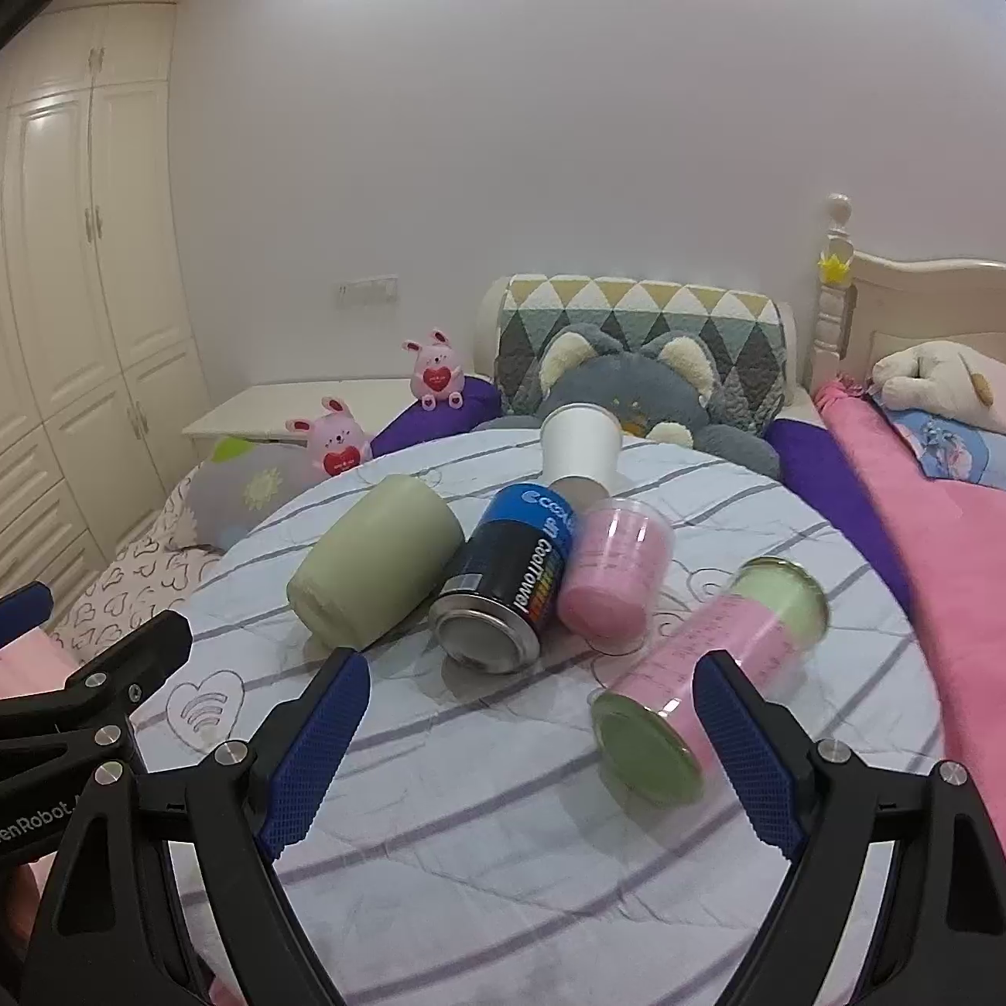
<question>Does the pink cup at pixel column 624, row 542 measure wider than 100 millimetres?</question>
<answer>no</answer>
<question>Tell me the move, in the camera's own directions (left/right, up/down, forward/back), that brings the pink cup at pixel column 624, row 542 to where the white paper cup at pixel column 582, row 438 is. No need to be exact.</question>
<answer>left 12 millimetres, up 78 millimetres, forward 101 millimetres</answer>
